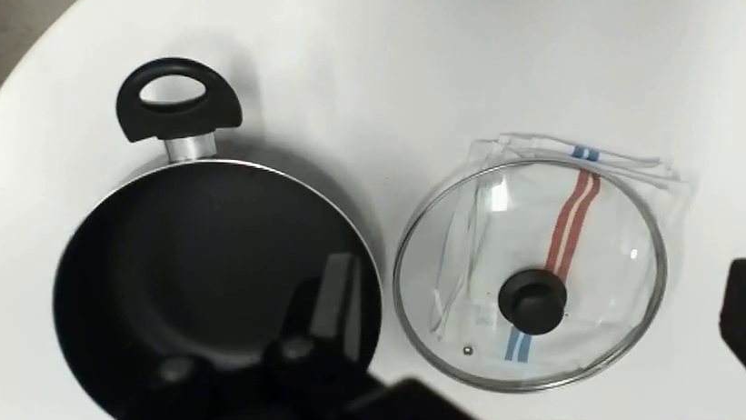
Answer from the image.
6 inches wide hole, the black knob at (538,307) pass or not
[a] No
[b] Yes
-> [b]
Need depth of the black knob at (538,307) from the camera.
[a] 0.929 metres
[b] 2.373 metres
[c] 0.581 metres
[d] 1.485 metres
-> [c]
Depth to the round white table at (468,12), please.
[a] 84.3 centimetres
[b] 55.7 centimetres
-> [b]
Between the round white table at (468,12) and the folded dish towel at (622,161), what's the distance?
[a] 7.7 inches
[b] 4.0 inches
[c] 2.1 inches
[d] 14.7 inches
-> [a]
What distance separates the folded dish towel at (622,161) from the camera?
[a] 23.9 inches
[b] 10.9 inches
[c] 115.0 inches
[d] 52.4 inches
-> [a]
